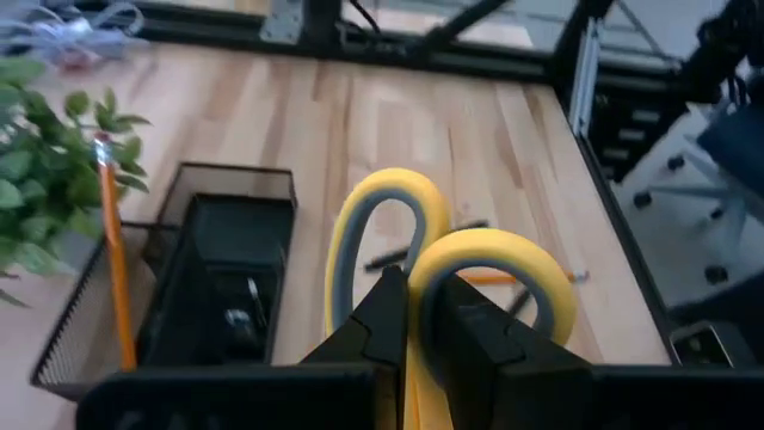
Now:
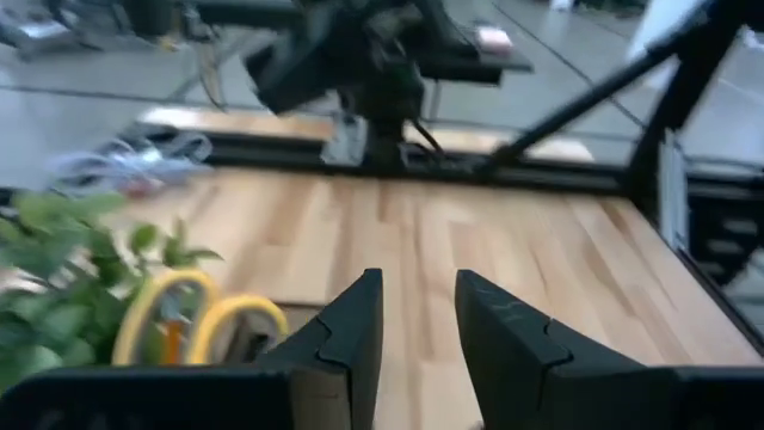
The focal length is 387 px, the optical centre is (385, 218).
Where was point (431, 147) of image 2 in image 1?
[368, 27]
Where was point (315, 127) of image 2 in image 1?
[254, 1]
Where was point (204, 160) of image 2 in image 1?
[138, 33]
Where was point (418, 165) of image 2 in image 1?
[354, 45]
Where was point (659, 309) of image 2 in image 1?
[543, 183]
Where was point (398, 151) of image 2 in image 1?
[336, 30]
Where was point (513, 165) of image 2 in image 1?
[446, 49]
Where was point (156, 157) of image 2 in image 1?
[86, 27]
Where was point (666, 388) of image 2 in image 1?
on the gripper
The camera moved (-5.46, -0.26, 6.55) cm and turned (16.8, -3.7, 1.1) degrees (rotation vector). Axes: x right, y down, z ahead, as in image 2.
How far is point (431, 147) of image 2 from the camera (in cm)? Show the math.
Match in image 1: (368, 27)
Lens distortion: small
With the camera's turn undone = (368, 27) rotated by (-16.8, 3.7, -1.1) degrees = (391, 154)
Parallax in x = 391 - 431 = -40 px
Pixels from centre = 391 - 385 = 6 px
Depth = (focal length * move right - pixels from centre * move ahead) / parallax = (387 * (-5.46) - 6 * 6.55) / (-40) = (-2113.02 - 39.3) / (-40) = -2152.32 / (-40) = 53.8 cm
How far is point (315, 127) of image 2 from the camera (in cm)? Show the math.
Match in image 1: (254, 1)
Lens distortion: small
With the camera's turn undone = (254, 1) rotated by (-16.8, 3.7, -1.1) degrees = (291, 137)
Parallax in x = 291 - 315 = -24 px
Pixels from centre = 291 - 385 = -94 px
Depth = (focal length * move right - pixels from centre * move ahead) / parallax = (387 * (-5.46) - (-94) * 6.55) / (-24) = (-2113.02 - (-615.7)) / (-24) = -1497.32 / (-24) = 62.4 cm
